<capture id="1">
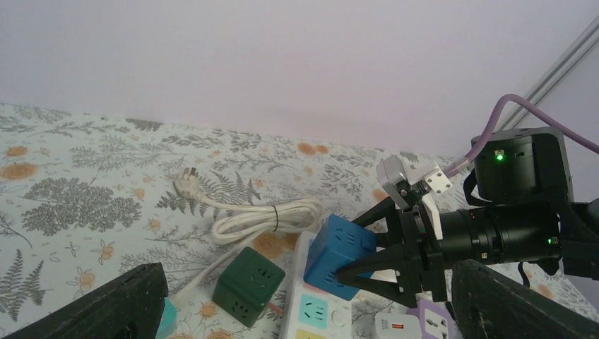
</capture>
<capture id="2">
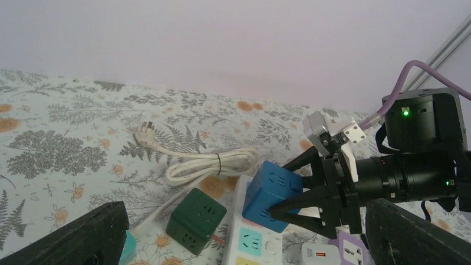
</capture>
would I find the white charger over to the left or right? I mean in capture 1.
Right
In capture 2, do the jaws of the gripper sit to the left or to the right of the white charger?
Left
